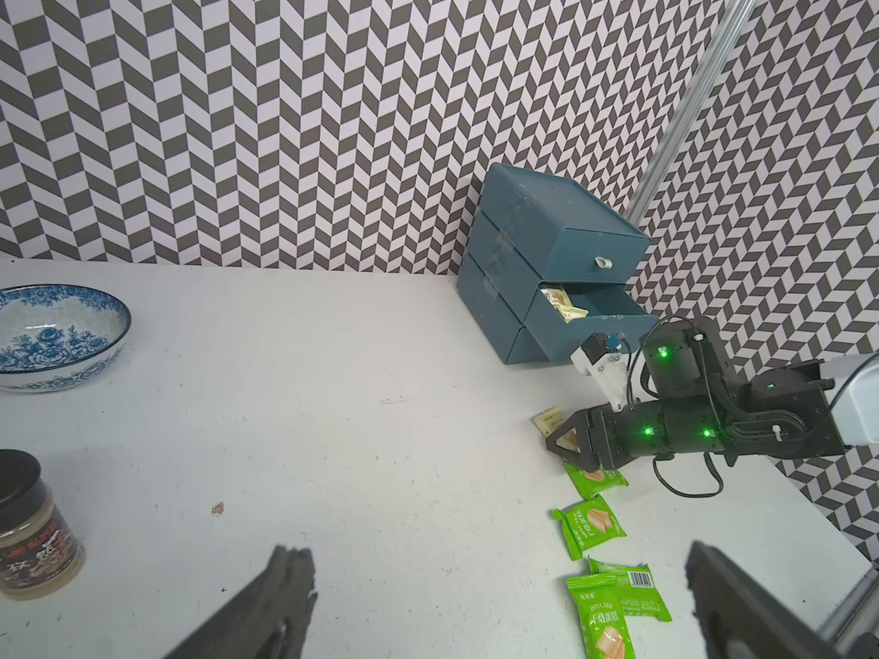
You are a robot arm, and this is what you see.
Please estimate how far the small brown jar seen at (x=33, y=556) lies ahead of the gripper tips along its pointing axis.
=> 4.0 in
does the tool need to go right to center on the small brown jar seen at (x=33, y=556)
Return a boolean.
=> false
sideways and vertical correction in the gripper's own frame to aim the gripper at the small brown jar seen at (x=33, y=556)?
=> 11.2 in to the left, 5.6 in down
